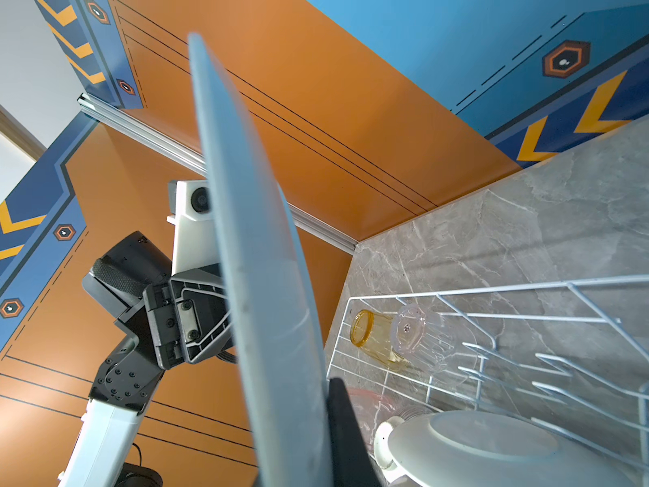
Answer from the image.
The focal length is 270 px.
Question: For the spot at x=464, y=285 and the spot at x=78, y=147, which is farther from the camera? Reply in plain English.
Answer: That's the spot at x=78, y=147.

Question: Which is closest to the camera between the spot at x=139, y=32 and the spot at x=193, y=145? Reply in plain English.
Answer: Going with the spot at x=139, y=32.

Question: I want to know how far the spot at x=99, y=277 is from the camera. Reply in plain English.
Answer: The spot at x=99, y=277 sits about 26.0 cm away.

